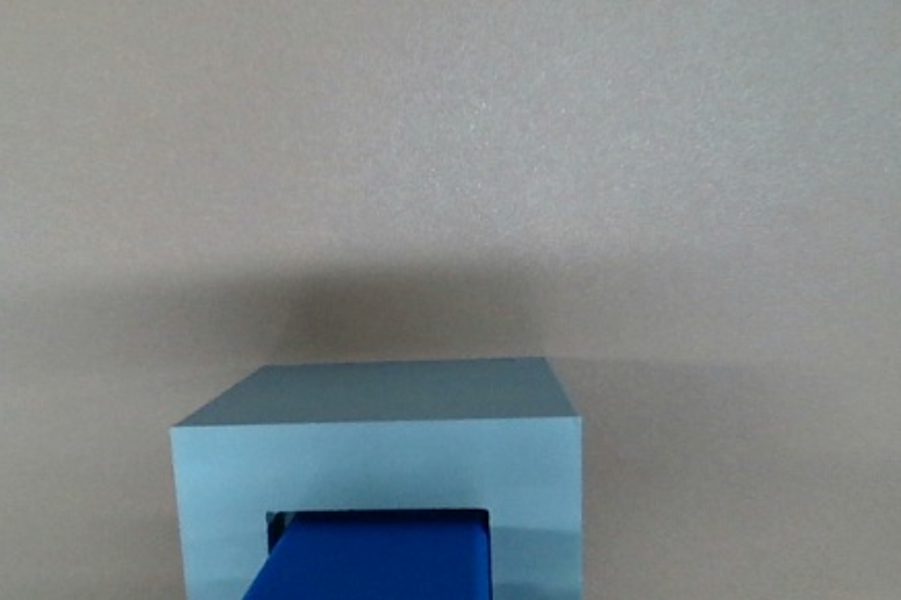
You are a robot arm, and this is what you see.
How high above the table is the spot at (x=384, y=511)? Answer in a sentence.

Its height is 7.7 cm.

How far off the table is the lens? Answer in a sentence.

The camera is at 24.3 cm.

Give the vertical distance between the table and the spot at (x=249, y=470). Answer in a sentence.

It's 7.7 cm up.

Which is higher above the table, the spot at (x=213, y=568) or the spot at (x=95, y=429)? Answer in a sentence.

It's the spot at (x=213, y=568).

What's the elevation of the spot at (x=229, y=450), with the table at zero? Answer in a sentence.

It's 7.7 cm up.

